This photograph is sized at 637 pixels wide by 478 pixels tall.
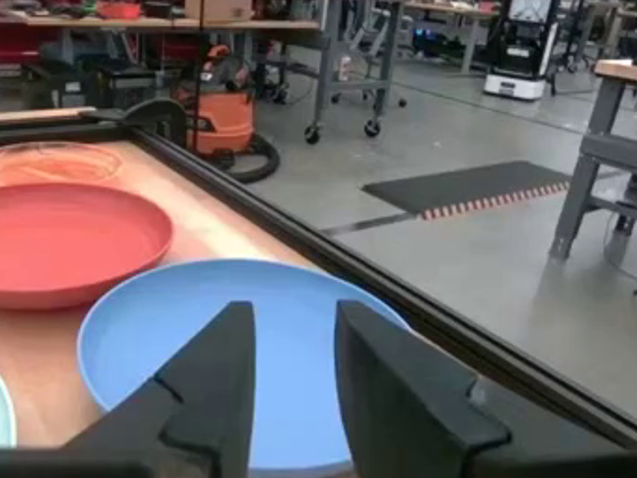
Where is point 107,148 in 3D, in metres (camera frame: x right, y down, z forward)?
(-0.259, -0.111, 0.710)

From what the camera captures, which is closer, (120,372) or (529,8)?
(120,372)

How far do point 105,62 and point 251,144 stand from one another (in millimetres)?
888

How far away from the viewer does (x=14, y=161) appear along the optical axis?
2.007ft

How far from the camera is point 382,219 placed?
272.2cm

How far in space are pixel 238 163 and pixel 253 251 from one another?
2683 millimetres

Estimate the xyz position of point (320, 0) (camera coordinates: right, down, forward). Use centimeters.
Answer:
(0.2, -139.9, 354.4)

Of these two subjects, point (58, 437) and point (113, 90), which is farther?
point (113, 90)

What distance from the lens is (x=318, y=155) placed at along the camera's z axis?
344.0 centimetres

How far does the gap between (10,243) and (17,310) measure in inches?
3.46

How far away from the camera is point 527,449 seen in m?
0.061

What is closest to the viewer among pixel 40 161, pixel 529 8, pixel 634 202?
pixel 40 161

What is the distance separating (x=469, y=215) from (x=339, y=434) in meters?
2.650

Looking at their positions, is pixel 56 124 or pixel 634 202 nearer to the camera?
pixel 56 124

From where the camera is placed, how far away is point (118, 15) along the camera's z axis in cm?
297.5

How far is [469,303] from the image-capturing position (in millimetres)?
2152

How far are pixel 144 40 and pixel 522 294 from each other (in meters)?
2.380

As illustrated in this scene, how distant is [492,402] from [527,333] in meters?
2.075

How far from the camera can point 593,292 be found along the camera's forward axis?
2.347m

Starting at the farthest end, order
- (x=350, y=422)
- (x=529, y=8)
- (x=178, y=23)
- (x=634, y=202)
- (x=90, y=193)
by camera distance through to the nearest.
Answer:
(x=529, y=8) → (x=178, y=23) → (x=634, y=202) → (x=90, y=193) → (x=350, y=422)

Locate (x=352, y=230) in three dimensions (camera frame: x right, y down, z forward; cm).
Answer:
(12.8, -3.6, 255.9)

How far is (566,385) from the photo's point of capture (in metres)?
0.376

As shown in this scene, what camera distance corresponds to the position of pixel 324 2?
11.494ft
